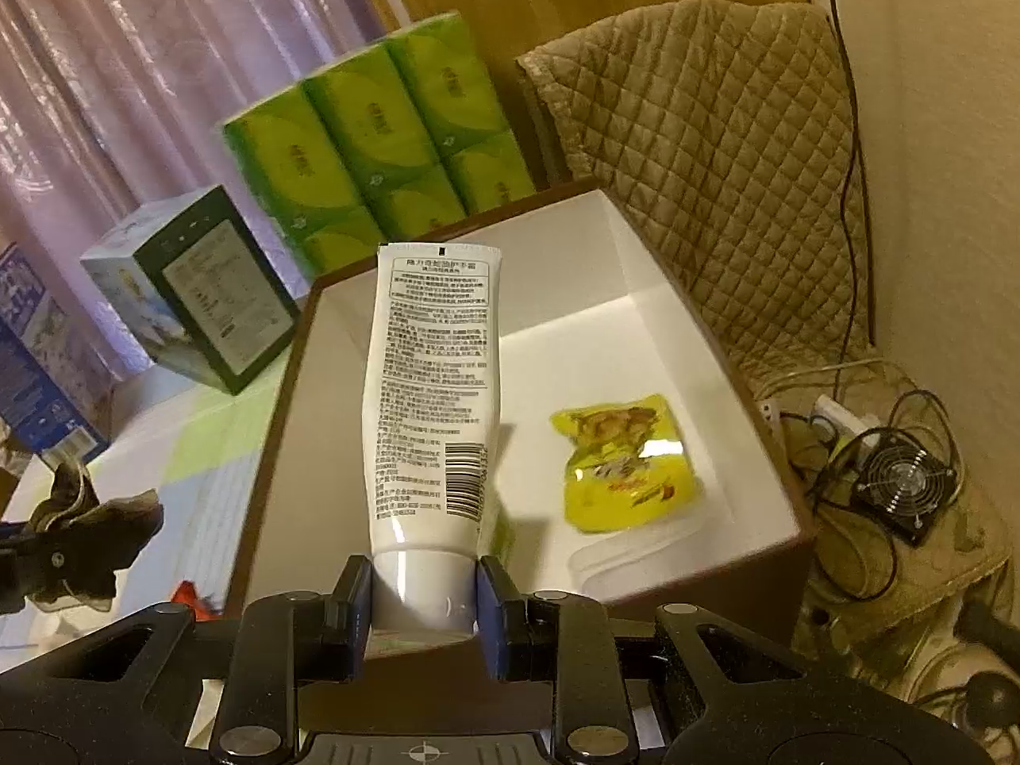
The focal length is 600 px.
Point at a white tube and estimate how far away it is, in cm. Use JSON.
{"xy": [431, 392], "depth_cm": 13.9}
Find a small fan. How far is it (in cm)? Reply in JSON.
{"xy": [902, 486], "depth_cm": 52.0}
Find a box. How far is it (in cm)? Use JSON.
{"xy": [8, 335], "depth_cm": 57.6}
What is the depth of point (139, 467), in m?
0.64
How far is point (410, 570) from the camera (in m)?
0.13
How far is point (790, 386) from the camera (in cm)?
72.5
